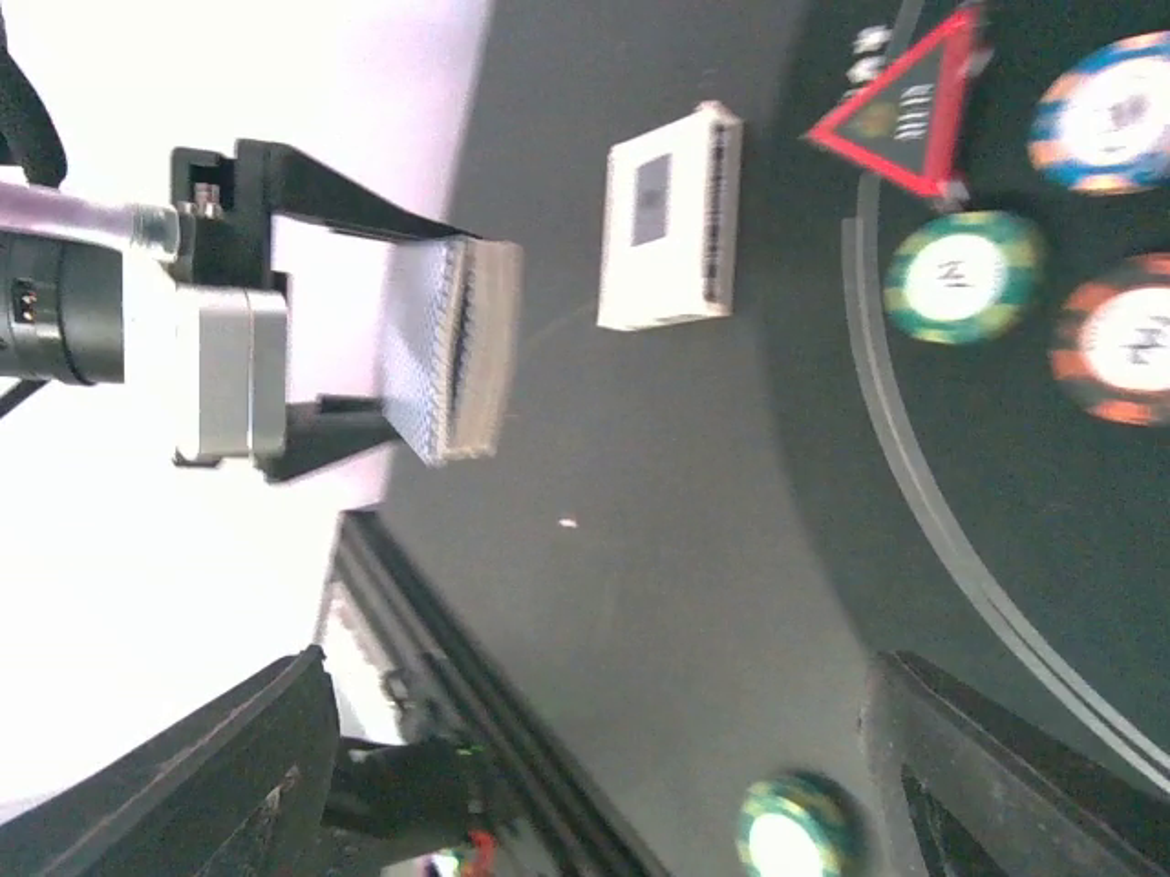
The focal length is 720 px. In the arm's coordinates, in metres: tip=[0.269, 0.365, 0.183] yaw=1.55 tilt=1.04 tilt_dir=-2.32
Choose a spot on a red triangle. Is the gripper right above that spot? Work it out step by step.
Red triangle: pixel (924, 172)
Spot straight below the gripper: (1081, 615)
Gap right in the picture ~ -0.027 m
Gap up in the picture ~ 0.141 m
Picture right, in the arm's axes = (cos(yaw), sin(yaw)) = (cos(1.55), sin(1.55)) = (0.021, 1.000)
Picture up, in the arm's axes = (-sin(yaw), cos(yaw)) = (-1.000, 0.021)
Move = gap right * picture right + gap up * picture up = -0.027 * (0.021, 1.000) + 0.141 * (-1.000, 0.021) = (-0.142, -0.024) m
New position = tip + move = (0.269, 0.365) + (-0.142, -0.024) = (0.127, 0.341) m
Length of the move = sqrt((-0.142)**2 + (-0.024)**2) = 0.144 m
Lined up (within 0.02 m)? 0.144 >= 0.02, so no
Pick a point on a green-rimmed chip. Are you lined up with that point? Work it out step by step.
Green-rimmed chip: pixel (960, 278)
Spot straight below the gripper: (1081, 615)
Gap right in the picture ~ -0.016 m
Gap up in the picture ~ 0.100 m
Picture right, in the arm's axes = (cos(yaw), sin(yaw)) = (cos(1.55), sin(1.55)) = (0.021, 1.000)
Picture up, in the arm's axes = (-sin(yaw), cos(yaw)) = (-1.000, 0.021)
Move = gap right * picture right + gap up * picture up = -0.016 * (0.021, 1.000) + 0.100 * (-1.000, 0.021) = (-0.100, -0.014) m
New position = tip + move = (0.269, 0.365) + (-0.100, -0.014) = (0.169, 0.351) m
Length of the move = sqrt((-0.100)**2 + (-0.014)**2) = 0.101 m
Lined up (within 0.02 m)? 0.101 >= 0.02, so no
